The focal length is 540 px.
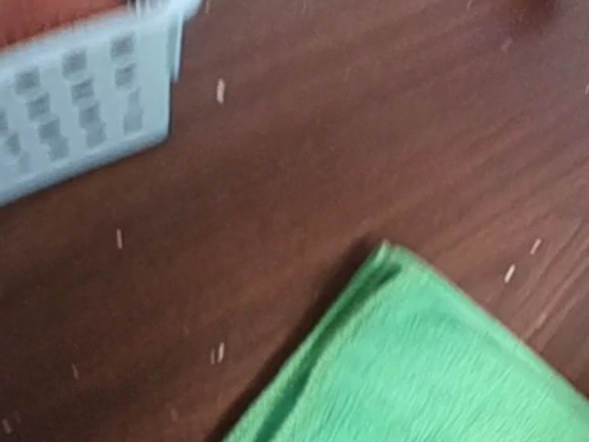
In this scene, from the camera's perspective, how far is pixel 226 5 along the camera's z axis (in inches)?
9.94

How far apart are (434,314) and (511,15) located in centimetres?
19.5

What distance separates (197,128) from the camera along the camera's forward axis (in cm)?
22.4

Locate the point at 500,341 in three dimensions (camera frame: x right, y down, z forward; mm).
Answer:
(87, 50, 212)

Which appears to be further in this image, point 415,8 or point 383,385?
point 415,8

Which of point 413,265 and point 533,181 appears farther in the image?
point 533,181

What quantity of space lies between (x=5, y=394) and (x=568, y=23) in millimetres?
365

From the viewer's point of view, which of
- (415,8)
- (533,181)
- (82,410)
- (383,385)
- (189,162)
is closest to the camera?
(82,410)

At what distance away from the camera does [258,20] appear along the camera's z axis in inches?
9.92

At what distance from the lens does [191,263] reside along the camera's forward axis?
20.3 centimetres

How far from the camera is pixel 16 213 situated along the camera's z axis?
0.647ft

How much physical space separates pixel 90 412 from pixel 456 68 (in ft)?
0.766

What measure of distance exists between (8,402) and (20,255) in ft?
0.185

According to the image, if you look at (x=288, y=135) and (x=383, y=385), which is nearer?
(x=383, y=385)

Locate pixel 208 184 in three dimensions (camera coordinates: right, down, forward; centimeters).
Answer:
(-3.5, -1.5, 21.6)

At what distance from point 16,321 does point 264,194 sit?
0.361ft

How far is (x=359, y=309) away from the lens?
0.205 meters

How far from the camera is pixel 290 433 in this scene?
0.184m

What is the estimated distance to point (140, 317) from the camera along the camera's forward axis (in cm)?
19.2

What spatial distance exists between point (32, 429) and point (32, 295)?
5.0 cm

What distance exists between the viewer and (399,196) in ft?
0.753

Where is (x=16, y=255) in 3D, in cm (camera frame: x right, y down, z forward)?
(-10.8, 1.2, 19.1)

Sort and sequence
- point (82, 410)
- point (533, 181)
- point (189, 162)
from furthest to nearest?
point (533, 181) → point (189, 162) → point (82, 410)
